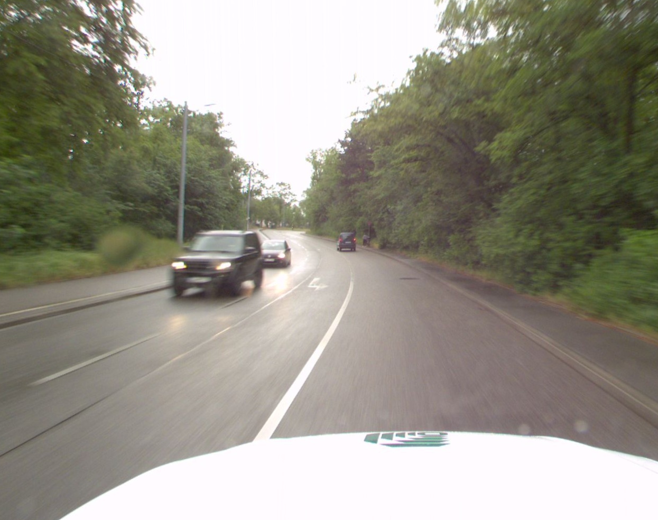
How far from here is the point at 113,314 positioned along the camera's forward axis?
11776mm

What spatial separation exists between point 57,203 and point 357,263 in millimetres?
16480

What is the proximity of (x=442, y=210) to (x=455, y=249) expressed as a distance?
6308 millimetres

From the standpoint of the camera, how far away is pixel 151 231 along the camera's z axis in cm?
3433

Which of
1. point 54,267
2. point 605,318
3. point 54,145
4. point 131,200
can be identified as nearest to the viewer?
point 605,318

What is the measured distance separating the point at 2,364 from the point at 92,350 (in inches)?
42.2

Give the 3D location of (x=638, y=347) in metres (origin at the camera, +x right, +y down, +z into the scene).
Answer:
(3.99, 1.12, 6.13)

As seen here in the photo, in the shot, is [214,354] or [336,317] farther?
[336,317]

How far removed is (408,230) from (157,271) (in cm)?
1897

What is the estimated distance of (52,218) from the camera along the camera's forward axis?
20865 millimetres

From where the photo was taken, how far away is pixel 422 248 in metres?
32.5

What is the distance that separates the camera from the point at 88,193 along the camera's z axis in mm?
27177

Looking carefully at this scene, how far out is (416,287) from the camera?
16.5m

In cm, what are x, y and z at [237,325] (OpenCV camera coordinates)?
(-159, 118, 983)

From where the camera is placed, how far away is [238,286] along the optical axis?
1558cm

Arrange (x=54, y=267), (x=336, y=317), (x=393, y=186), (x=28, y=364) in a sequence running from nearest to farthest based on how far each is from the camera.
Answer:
(x=28, y=364), (x=336, y=317), (x=54, y=267), (x=393, y=186)

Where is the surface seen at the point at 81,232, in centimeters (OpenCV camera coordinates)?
(-932, -109, 2136)

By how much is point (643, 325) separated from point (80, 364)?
758 centimetres

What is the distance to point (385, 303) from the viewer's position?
491 inches

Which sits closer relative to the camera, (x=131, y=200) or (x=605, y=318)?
(x=605, y=318)

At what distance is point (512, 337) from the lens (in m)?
7.80

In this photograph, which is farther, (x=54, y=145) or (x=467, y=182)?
(x=54, y=145)

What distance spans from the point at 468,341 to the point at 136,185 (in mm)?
31188
